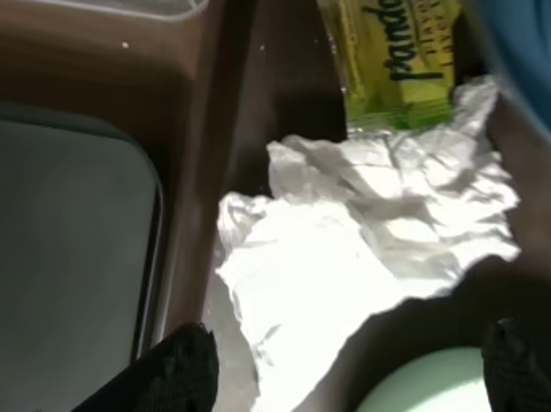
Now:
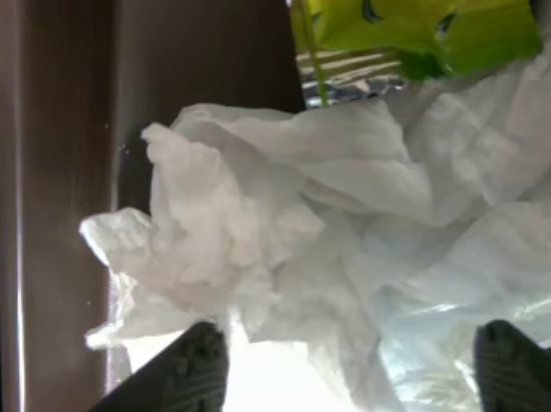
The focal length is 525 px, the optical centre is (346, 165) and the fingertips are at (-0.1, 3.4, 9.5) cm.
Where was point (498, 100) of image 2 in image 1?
[433, 143]
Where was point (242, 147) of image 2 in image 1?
[313, 157]
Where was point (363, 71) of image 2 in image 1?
[374, 125]
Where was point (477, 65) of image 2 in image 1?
[423, 125]
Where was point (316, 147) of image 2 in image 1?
[349, 158]
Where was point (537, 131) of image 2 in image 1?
[452, 158]
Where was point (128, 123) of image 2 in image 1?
[250, 138]
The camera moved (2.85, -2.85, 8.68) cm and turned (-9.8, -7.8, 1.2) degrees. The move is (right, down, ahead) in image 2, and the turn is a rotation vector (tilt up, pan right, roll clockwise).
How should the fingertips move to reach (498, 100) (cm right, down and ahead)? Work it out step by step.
Match in image 1: (433, 143)
Lens distortion: small
Corrected for the turn = (433, 143) rotated by (9.8, 7.8, -1.2) degrees = (510, 46)
Shift in y = 46 - 100 = -54 px
Pixels from centre = 46 - 165 = -119 px
Depth = (focal length * move down - pixels from centre * move ahead) / shift = (525 * (-2.85) - (-119) * 8.68) / (-54) = (-1496.25 - (-1032.92)) / (-54) = -463.33 / (-54) = 8.6 cm
Right of the camera = (x - centre x) * depth / focal length = (498 - 346) * 8.6 / 525 = 2.5 cm
Down from the camera = (y - centre y) * depth / focal length = (100 - 165) * 8.6 / 525 = -1.1 cm
From the fingertips = (right, down, depth) - fingertips = (2.5, -1.1, 8.6) - (-0.1, 3.4, 9.5) = (2.6, -4.5, -0.9) cm
Would closing now pinch that exact spot? no
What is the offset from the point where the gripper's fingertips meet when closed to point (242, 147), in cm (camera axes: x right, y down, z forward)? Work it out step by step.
Match in image 1: (313, 157)
Lens distortion: small
Corrected for the turn = (313, 157) rotated by (9.8, 7.8, -1.2) degrees = (384, 66)
Shift in x = 384 - 242 = 142 px
Pixels from centre = 384 - 346 = 38 px
Depth = (focal length * move right - pixels from centre * move ahead) / shift = (525 * 2.85 - 38 * 8.68) / 142 = (1496.25 - 329.84) / 142 = 1166.41 / 142 = 8.2 cm
Right of the camera = (x - centre x) * depth / focal length = (242 - 346) * 8.2 / 525 = -1.6 cm
Down from the camera = (y - centre y) * depth / focal length = (147 - 165) * 8.2 / 525 = -0.3 cm
From the fingertips = (right, down, depth) - fingertips = (-1.6, -0.3, 8.2) - (-0.1, 3.4, 9.5) = (-1.5, -3.7, -1.3) cm
Would closing now pinch that exact spot? no
